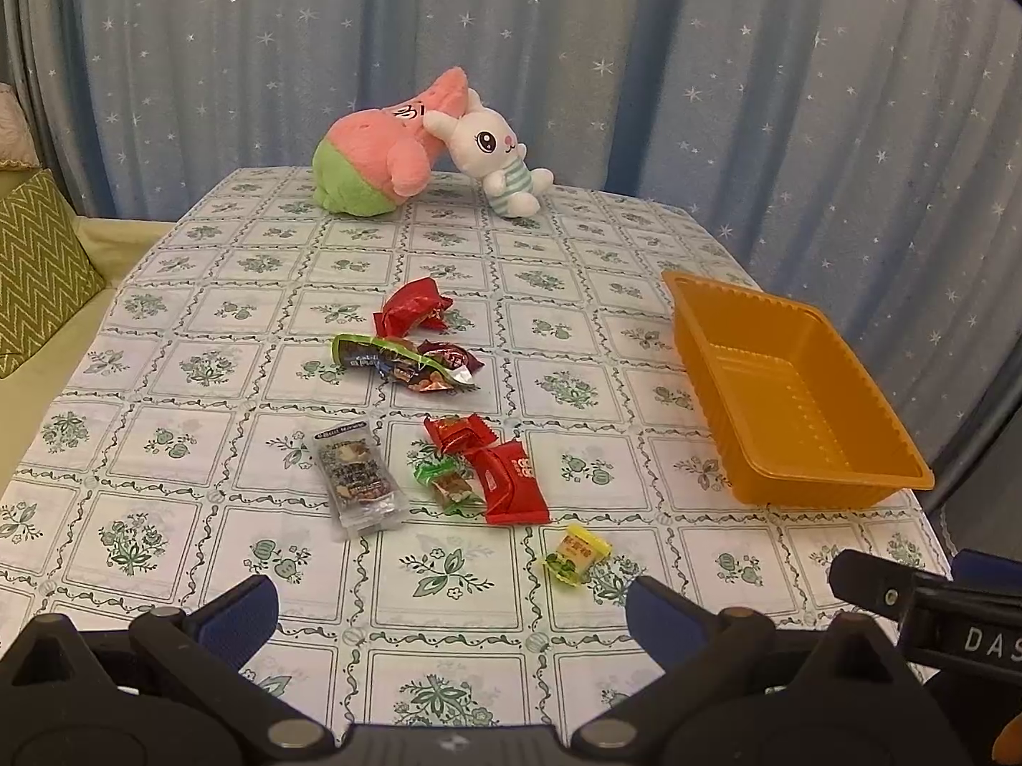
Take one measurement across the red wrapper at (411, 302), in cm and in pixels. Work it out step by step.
Real size ≈ 4.1 cm
Edge pixels: (408, 282), (416, 328)
Size in the image = sqrt((416 - 408)^2 + (328 - 282)^2) = 47 px
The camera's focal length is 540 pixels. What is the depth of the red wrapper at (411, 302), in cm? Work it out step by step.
Distance = focal length * real size / size in the image = 540 * 4.1 / 47 = 47.1 cm
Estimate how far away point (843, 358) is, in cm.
43.8
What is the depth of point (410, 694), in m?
0.258
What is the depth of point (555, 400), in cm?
42.6
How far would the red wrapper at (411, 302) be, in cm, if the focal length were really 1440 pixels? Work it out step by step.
Distance = focal length * real size / size in the image = 1440 * 4.1 / 47 = 125.6 cm
